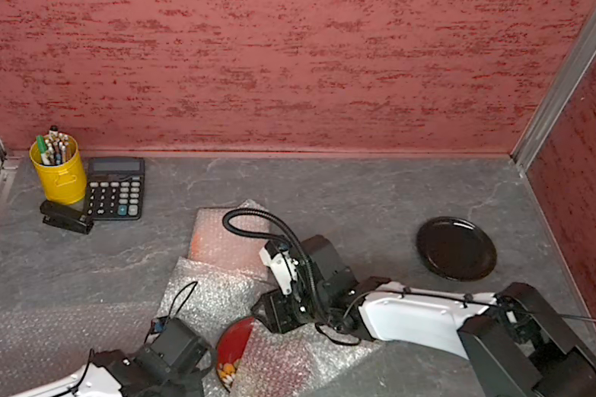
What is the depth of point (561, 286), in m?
1.036
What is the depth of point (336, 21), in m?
1.002
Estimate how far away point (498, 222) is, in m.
1.128
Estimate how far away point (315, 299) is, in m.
0.761
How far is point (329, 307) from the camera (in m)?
0.746
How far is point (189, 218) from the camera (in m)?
1.124
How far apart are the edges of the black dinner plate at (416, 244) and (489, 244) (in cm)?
14.0
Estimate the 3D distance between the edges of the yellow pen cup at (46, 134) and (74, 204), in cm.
18.4
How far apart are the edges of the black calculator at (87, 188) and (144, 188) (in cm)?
11.7
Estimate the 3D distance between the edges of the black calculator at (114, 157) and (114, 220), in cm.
14.9
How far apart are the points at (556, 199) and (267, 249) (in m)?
0.686
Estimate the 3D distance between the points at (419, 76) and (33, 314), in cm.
86.5
